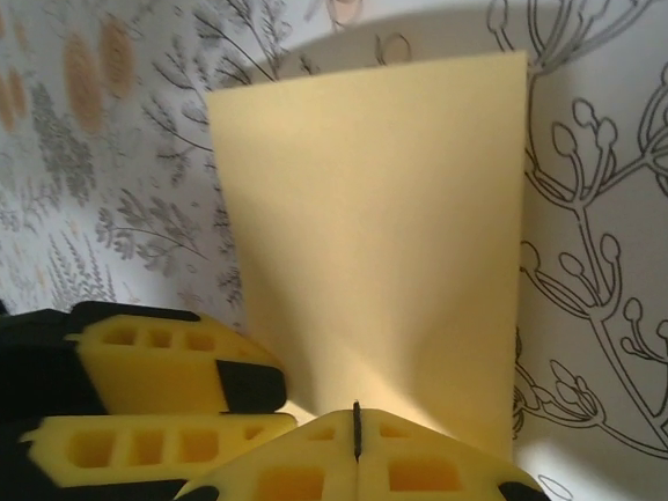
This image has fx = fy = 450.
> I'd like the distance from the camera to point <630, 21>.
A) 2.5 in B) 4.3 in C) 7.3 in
A
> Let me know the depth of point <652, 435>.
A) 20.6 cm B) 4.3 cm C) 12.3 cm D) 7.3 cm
D
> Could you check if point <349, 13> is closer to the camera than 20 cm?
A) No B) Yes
B
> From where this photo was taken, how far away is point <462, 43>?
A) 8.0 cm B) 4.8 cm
A
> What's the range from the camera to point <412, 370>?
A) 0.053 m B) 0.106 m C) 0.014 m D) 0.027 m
B
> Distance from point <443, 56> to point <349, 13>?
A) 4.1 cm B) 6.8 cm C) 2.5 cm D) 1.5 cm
C
